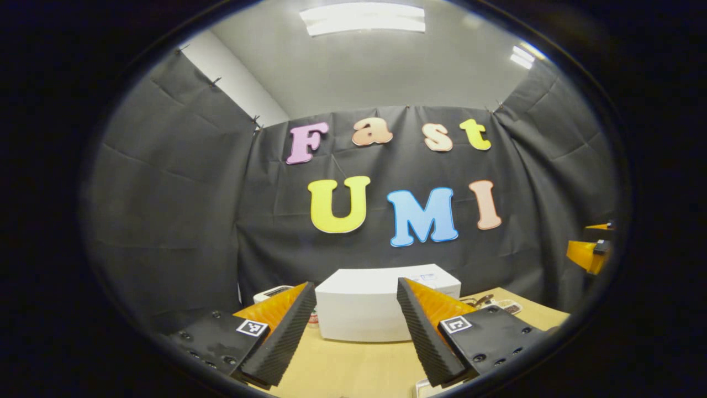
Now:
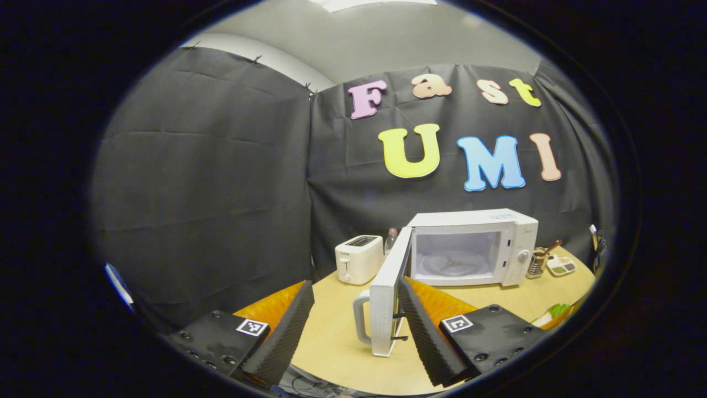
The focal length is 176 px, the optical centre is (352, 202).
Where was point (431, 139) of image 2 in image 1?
[360, 193]
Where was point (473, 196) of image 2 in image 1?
[400, 250]
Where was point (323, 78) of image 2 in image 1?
[278, 109]
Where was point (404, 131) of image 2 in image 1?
[334, 183]
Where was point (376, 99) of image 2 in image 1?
[315, 144]
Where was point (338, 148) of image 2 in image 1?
[268, 194]
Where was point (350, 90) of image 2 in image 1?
[292, 131]
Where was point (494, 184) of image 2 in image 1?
[422, 239]
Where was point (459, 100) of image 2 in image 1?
[398, 149]
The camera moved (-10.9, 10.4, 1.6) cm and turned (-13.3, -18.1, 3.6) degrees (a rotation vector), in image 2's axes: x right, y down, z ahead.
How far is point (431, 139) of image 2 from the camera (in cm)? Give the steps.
Match in image 1: (360, 193)
Lens distortion: too large to triangulate
Depth ~ 83.4 cm
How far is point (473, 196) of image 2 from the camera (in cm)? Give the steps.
Match in image 1: (400, 250)
Lens distortion: too large to triangulate
Depth ~ 75.4 cm
